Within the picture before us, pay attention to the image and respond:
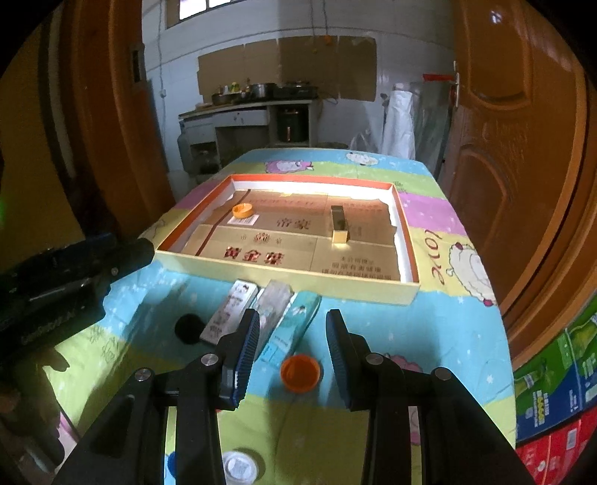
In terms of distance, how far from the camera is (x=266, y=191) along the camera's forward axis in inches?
16.20

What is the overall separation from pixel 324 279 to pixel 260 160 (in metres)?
0.474

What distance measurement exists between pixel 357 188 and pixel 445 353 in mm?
290

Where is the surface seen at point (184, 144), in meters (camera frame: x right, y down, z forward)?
(-1.097, -1.117, 1.932)

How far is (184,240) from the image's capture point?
30.1cm

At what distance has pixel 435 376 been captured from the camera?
0.063m

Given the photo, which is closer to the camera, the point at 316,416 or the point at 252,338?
the point at 252,338

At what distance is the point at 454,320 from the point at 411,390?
0.587 feet

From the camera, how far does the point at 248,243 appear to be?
0.292 m

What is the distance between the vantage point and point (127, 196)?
1.007 ft

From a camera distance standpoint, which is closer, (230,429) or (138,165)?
(230,429)

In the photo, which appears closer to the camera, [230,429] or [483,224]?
[230,429]

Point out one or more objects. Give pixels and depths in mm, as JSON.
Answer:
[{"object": "orange cap", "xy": [299, 373], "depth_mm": 162}, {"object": "black cap", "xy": [189, 328], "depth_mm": 195}, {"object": "tray", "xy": [283, 278], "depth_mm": 221}]

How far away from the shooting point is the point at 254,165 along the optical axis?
54.4 centimetres

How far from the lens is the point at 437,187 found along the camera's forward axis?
1.421ft

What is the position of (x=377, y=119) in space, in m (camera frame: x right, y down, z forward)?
(0.759, -1.247, 1.751)

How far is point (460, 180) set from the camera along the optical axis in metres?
0.767

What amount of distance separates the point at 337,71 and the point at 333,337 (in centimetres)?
224.3
